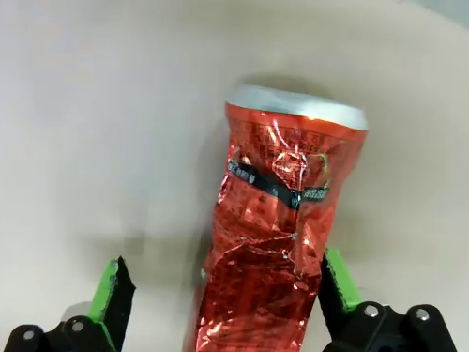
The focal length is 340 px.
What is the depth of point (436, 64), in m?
0.128
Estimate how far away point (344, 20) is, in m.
0.125
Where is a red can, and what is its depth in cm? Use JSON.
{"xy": [283, 231], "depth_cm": 10.5}
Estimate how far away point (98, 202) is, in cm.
14.9
